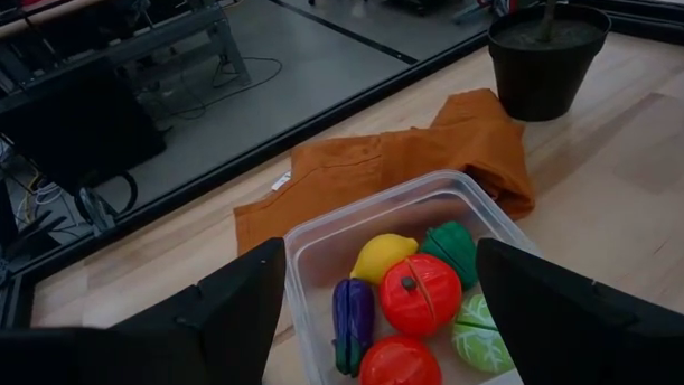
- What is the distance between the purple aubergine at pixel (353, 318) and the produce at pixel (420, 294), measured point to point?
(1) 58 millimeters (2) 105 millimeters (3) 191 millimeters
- 1
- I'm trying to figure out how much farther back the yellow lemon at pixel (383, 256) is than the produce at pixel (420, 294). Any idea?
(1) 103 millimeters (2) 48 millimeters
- 2
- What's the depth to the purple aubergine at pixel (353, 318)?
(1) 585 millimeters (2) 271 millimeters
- 2
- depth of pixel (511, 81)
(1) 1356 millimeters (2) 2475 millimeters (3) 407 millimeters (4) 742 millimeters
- 3
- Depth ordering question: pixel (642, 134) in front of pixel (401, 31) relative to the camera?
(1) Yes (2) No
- 1
